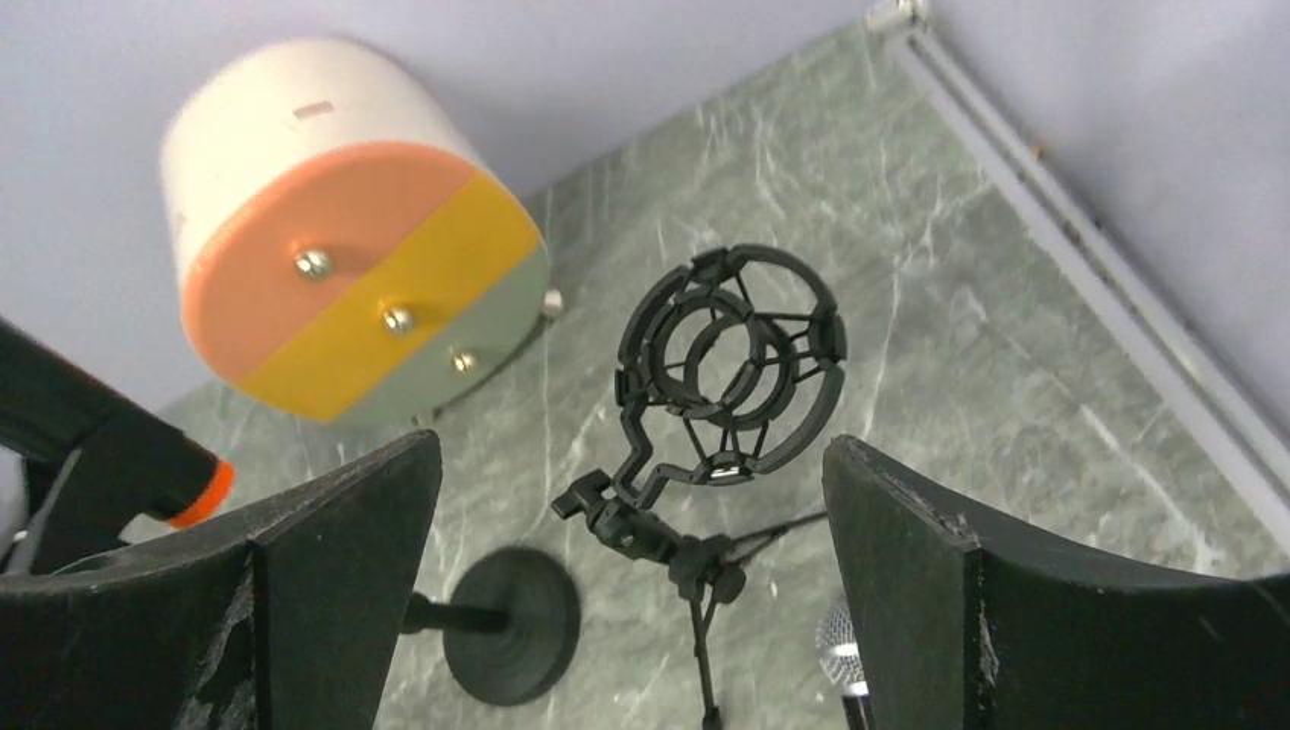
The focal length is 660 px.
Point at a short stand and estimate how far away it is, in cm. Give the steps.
Location: (508, 622)
Opposite edges: (451, 673), (556, 561)
Apparent span = √((556 − 451)² + (673 − 561)²) = 154 px
True span ≈ 11.1 cm
Distance from the camera = focal length × true span ÷ apparent span = 660 × 11.1 ÷ 154 = 47.6 cm
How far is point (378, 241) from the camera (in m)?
0.419
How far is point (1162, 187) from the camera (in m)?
0.390
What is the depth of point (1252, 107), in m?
0.304
